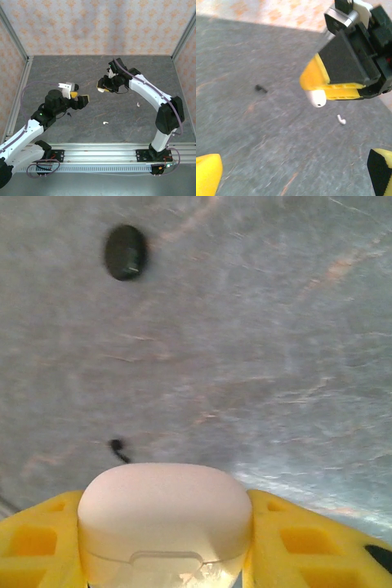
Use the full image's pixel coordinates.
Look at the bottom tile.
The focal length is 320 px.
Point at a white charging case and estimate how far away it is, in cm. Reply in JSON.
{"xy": [165, 510], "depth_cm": 7.1}
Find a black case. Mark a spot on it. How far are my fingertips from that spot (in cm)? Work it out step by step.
Where the fingertips would meet: at (171, 509), depth ≈ 9.3 cm
Black case: at (124, 251), depth ≈ 28.8 cm
Ahead = object depth − fingertip depth = 28.8 − 9.3 = 19.5 cm
Right of the fingertips ≈ -4.1 cm
Down from the fingertips ≈ -16.0 cm
Straight-line distance = √(ahead² + right² + down²) = √(19.5² + (-4.1)² + (-16.0)²) = 25.6 cm
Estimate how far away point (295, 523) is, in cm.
7.1
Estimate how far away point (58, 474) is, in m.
0.462
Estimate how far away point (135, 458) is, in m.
0.353
